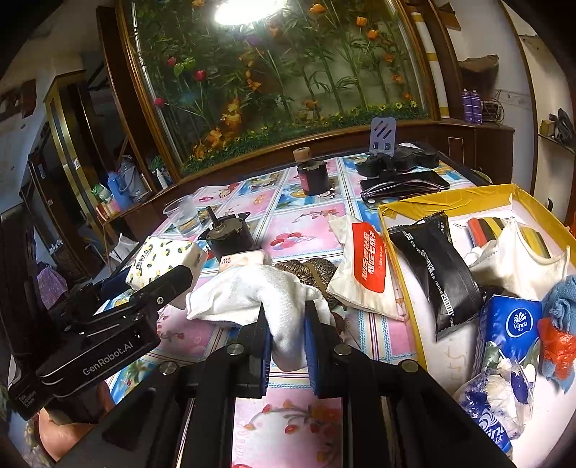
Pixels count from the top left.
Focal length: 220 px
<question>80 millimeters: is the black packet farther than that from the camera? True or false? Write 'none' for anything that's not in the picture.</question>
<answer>true</answer>
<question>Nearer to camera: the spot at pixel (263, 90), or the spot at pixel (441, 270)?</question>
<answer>the spot at pixel (441, 270)</answer>
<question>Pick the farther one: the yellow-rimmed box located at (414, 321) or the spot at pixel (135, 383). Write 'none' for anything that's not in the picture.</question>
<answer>the spot at pixel (135, 383)</answer>
